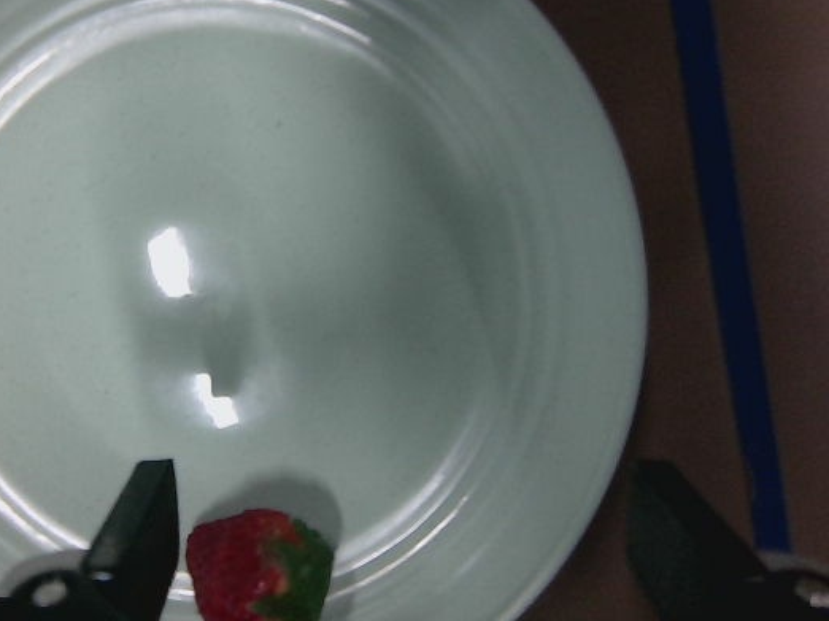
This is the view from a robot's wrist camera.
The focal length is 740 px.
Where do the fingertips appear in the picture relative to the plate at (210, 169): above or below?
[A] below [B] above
A

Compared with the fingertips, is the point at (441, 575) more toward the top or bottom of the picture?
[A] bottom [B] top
A

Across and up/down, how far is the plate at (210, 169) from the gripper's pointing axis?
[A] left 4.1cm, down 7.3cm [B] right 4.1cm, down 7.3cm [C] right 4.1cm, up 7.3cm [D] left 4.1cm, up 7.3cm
D

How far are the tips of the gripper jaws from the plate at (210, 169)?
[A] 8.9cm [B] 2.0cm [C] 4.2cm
A

